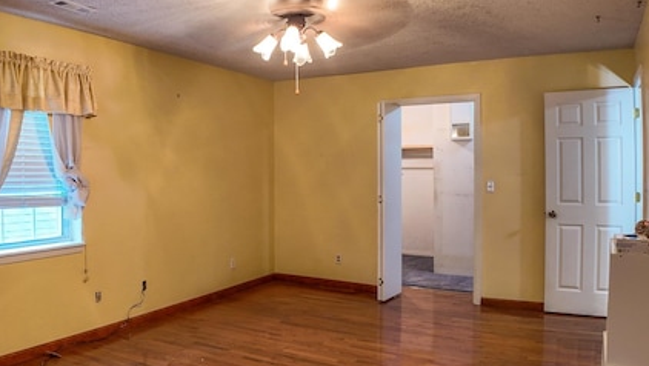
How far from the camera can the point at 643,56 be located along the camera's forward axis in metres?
4.03

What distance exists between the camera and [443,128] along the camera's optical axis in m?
7.66

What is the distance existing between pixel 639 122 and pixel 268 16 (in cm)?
346

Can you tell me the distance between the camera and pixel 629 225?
500 centimetres

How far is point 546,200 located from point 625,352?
3014 millimetres

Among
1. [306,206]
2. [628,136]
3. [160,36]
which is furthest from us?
[306,206]

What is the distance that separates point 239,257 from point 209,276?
1.82 ft

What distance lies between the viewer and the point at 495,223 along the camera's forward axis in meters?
5.48

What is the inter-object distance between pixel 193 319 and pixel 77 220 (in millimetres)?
1458

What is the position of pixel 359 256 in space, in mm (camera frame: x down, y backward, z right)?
(856, -6067, 390)

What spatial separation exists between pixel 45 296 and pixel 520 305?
4.45 m

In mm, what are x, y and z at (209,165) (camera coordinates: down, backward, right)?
(-194, -5457, -1258)

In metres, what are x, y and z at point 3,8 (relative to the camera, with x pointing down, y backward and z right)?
(-1.23, -3.35, -2.26)

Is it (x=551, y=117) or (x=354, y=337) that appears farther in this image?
(x=551, y=117)

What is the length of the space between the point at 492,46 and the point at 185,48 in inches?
112

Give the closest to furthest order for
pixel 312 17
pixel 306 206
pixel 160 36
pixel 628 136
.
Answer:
pixel 312 17
pixel 160 36
pixel 628 136
pixel 306 206

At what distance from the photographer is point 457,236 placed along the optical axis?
24.1 ft

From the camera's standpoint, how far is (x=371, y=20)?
3.92m

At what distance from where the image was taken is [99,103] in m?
4.14

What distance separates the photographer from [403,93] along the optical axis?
5.80 m

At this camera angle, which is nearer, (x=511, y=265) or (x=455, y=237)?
(x=511, y=265)

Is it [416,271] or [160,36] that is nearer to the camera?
[160,36]

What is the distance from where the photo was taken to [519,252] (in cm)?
541
